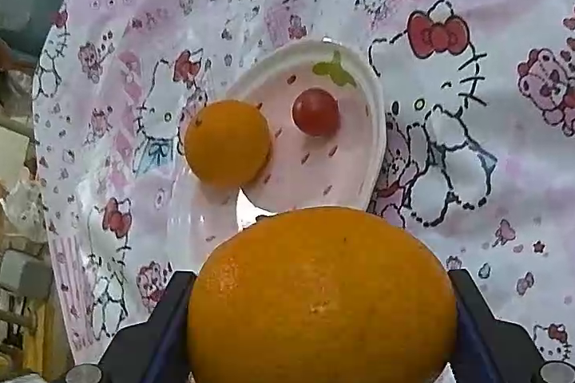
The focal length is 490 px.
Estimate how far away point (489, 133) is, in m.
0.237
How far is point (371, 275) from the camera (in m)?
0.094
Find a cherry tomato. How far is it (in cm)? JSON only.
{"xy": [315, 112], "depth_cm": 31.6}
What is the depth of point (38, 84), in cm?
55.1
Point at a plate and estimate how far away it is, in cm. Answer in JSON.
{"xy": [311, 170], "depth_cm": 32.7}
